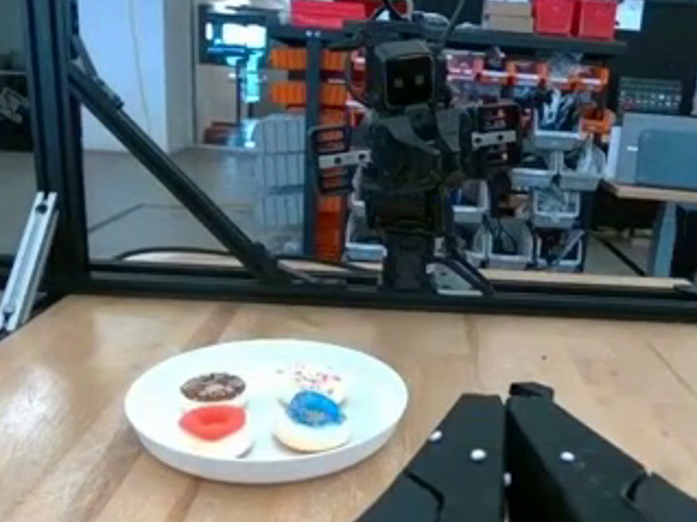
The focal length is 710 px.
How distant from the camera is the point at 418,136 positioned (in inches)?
22.89

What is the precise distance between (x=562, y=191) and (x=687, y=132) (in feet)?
1.344

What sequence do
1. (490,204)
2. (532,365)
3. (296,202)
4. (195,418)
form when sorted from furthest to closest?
(296,202) > (490,204) > (532,365) > (195,418)

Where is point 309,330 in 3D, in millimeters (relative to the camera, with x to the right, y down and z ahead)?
(-36, 68, 688)

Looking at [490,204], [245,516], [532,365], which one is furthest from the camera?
[490,204]

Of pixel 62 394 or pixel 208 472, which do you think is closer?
pixel 208 472

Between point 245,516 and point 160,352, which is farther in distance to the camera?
point 160,352

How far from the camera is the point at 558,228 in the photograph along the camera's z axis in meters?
2.233

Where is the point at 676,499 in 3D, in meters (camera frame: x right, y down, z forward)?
(0.032, 0.023, 0.065)

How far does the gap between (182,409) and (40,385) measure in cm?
14.5

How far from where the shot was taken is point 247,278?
31.94 inches

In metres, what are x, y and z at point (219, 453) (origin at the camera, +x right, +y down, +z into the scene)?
(-0.077, 0.117, 0.436)

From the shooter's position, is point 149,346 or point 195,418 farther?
point 149,346

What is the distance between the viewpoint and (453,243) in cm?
78.0

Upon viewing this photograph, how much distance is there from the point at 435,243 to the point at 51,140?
0.404 m

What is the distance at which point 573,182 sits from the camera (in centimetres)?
217.3

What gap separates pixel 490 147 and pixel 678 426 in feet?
0.907

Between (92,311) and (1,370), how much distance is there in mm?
146

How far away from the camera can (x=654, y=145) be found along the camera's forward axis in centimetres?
205.6

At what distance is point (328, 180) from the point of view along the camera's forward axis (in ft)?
2.053

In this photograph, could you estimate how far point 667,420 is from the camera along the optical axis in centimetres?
51.6

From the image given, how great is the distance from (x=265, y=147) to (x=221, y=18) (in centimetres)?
236.2

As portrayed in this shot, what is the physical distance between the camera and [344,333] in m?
0.684
